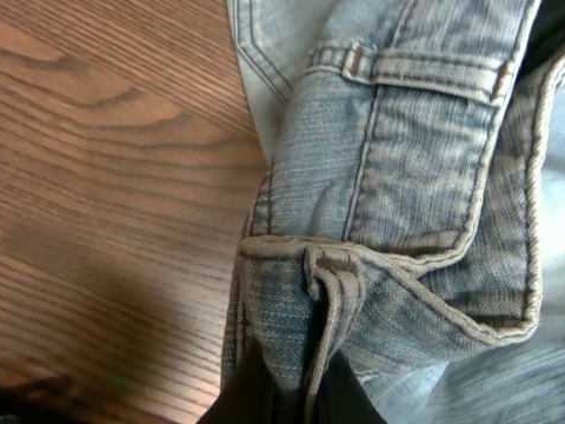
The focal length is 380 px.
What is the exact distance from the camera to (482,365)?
0.193 meters

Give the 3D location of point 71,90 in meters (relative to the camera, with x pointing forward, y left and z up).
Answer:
(0.214, 0.117, 0.067)

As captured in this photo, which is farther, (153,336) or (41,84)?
(153,336)

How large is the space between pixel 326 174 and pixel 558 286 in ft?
0.490

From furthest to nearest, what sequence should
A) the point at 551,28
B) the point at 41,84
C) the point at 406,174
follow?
the point at 41,84, the point at 551,28, the point at 406,174

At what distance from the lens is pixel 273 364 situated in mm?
72

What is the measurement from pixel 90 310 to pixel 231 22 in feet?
0.616

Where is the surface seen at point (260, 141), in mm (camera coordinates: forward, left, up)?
(220, 12, 40)

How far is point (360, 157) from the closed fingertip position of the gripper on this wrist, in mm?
94

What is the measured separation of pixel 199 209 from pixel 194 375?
0.107 metres

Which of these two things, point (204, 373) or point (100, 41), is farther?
point (204, 373)

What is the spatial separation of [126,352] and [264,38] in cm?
20.5

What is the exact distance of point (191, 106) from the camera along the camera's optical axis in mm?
218

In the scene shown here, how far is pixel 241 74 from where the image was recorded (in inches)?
8.50

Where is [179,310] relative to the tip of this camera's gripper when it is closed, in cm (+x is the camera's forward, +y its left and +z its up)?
(14.1, 6.5, -2.6)

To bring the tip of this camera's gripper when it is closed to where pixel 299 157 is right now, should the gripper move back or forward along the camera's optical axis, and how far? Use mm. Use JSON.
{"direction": "forward", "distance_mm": 67}

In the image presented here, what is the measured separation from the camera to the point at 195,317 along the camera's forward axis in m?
0.238

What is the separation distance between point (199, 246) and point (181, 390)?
95mm

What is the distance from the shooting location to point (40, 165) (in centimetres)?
22.0

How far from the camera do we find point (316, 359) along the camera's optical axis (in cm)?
7.3

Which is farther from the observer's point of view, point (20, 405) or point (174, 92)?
point (20, 405)

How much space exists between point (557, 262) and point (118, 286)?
0.820ft

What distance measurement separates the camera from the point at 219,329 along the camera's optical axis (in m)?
0.239

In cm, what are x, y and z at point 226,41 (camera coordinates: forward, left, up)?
(21.3, 3.1, 9.5)

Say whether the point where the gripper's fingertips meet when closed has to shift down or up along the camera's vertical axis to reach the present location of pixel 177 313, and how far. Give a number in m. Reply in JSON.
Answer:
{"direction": "down", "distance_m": 0.029}

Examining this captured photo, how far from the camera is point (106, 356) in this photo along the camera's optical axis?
0.785 ft

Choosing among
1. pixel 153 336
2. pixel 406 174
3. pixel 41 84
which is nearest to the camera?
pixel 406 174
